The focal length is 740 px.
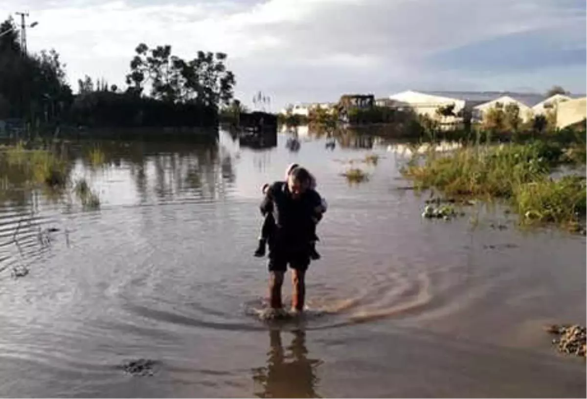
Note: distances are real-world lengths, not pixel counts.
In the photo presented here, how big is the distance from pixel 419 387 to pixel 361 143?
129 ft

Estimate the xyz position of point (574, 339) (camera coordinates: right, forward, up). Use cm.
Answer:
(243, 637, -121)

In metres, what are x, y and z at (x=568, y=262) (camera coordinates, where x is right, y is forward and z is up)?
(3.67, 9.84, -0.84)

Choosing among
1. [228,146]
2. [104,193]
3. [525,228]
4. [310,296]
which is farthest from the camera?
[228,146]

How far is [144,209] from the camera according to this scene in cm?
1519

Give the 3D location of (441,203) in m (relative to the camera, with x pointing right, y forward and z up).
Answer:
(3.28, 16.28, -0.08)

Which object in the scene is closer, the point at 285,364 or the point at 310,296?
the point at 285,364

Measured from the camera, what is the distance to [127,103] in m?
60.4

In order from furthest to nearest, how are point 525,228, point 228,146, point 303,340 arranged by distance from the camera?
point 228,146, point 525,228, point 303,340

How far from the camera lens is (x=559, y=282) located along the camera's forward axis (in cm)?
876

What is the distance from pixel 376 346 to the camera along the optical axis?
6531 mm

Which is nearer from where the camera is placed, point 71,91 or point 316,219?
point 316,219

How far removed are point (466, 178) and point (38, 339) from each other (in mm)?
13041

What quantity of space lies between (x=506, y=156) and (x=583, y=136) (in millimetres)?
12559

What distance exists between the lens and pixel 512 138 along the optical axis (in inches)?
1404

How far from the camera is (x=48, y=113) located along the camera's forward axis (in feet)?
187

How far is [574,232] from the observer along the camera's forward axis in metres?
12.0

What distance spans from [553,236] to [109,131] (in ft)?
156

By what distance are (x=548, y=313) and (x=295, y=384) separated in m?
3.16

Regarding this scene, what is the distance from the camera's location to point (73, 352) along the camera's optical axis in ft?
21.1

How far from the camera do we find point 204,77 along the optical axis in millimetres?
69125

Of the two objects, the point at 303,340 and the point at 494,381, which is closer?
the point at 494,381

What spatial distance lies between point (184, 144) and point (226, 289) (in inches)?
1294
